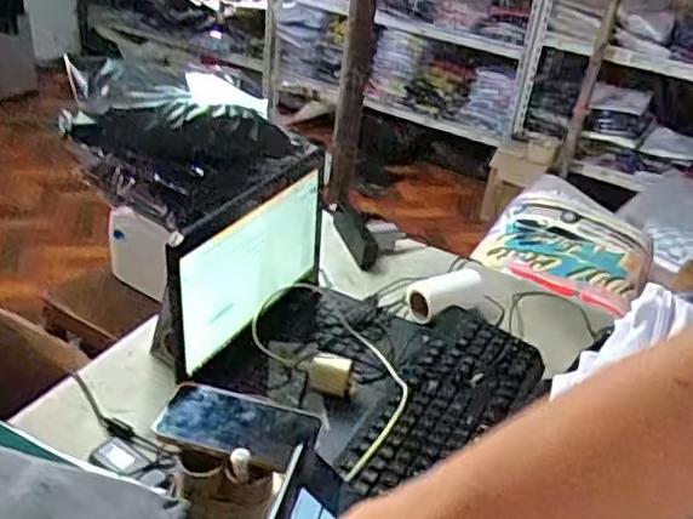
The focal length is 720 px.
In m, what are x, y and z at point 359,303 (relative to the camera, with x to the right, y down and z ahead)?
(0.019, 0.064, 1.044)

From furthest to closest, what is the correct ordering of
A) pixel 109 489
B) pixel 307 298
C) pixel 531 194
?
pixel 531 194 → pixel 307 298 → pixel 109 489

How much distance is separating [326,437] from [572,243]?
0.857 meters

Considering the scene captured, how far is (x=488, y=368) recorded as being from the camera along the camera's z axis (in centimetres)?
92.2

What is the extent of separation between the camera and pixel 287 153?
1.201 metres

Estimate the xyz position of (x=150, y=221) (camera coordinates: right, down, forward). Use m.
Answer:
(-0.348, -0.068, 1.273)

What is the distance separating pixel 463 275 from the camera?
1.089m

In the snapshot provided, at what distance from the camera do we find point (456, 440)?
2.665 feet

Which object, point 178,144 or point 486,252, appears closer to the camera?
point 178,144

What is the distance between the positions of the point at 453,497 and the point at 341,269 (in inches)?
31.13

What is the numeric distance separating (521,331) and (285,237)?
377 millimetres

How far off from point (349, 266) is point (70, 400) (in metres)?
0.468

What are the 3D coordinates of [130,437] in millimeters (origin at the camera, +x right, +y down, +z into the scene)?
(-237, 195, 785)

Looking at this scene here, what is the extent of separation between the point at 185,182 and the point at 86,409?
45.0 cm

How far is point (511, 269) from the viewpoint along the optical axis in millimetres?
1375

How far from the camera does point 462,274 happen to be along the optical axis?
1092mm

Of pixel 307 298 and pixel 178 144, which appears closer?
pixel 307 298

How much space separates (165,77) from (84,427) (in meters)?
0.618

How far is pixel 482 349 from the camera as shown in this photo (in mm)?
947

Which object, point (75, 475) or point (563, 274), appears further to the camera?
point (563, 274)

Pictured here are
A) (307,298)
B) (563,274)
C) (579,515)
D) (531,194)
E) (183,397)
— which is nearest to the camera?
(579,515)

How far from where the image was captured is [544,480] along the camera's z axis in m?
0.327

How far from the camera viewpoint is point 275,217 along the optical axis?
1001 mm
